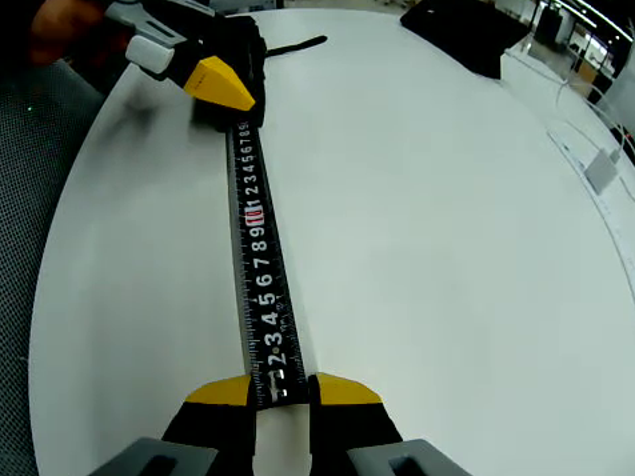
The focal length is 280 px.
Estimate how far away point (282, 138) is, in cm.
20.8
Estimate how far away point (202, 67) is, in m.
0.16
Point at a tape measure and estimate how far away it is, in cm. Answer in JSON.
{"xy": [268, 324], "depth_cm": 12.1}
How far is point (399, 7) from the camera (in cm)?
240.8
